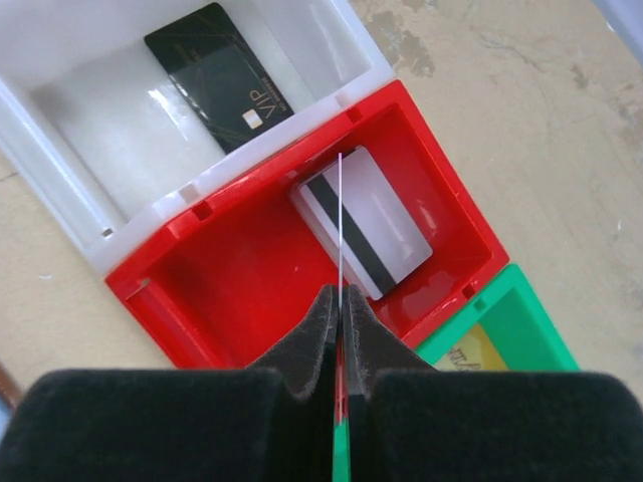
- distance the grey card @ column 376, row 226 and the gold card @ column 478, row 351
A rough figure will do.
- 0.11 m.
- I want to know how far the white bin @ column 21, row 131 is from pixel column 451, row 150. A rough figure will do.
- 0.27 m.
- Distance between the red bin @ column 212, row 281 and the black card @ column 220, row 75 please
A rough figure will do.
- 0.13 m.
- Is the gap between the camera and the black card @ column 220, row 75 smaller than 0.2 m? Write 1 for yes and 0 for no.
- 0
- How far apart, point to point, are pixel column 243, row 62 and the green bin @ column 533, row 321? A rough figure will do.
- 0.24 m.
- What is the Euclidean distance between pixel column 225, row 165 and pixel column 618, row 201? A rough figure will do.
- 0.35 m.
- Who is nearer to the camera, the gold card @ column 478, row 351 or the white bin @ column 21, row 131?
- The white bin.
- How far from pixel column 639, row 210 is pixel column 26, row 230? A rough figure will do.
- 0.47 m.
